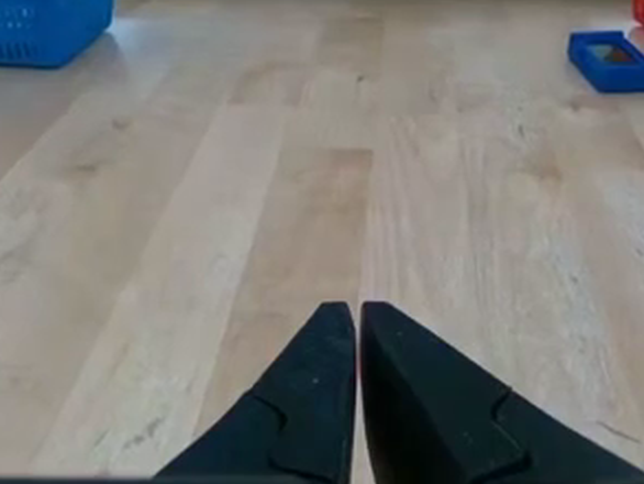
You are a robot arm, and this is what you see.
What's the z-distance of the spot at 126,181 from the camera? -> I'd say 35.3 cm.
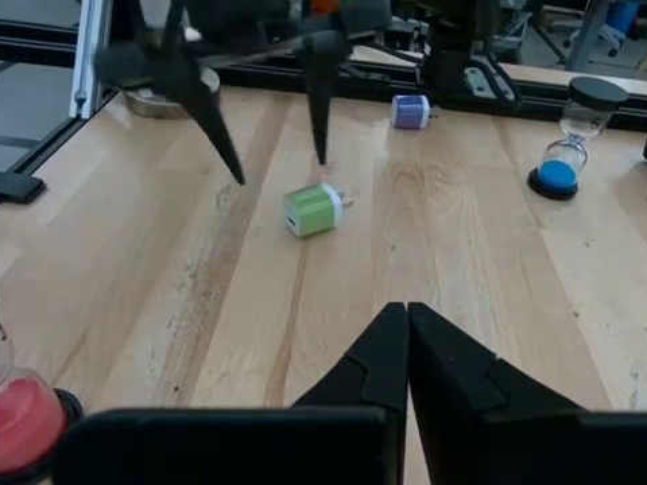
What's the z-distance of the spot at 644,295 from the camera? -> I'd say 30.1 cm.
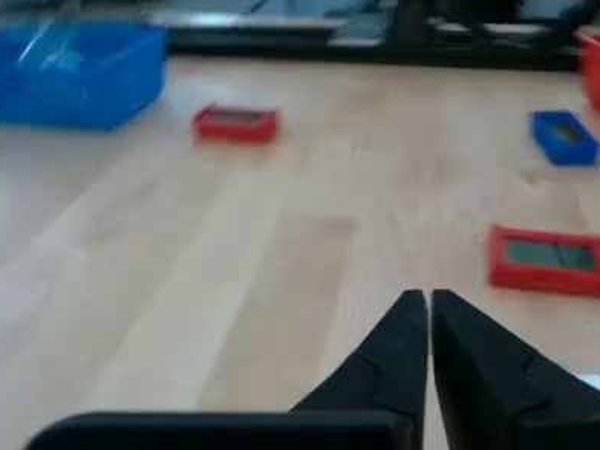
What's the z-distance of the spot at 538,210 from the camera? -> I'd say 29.5 cm.
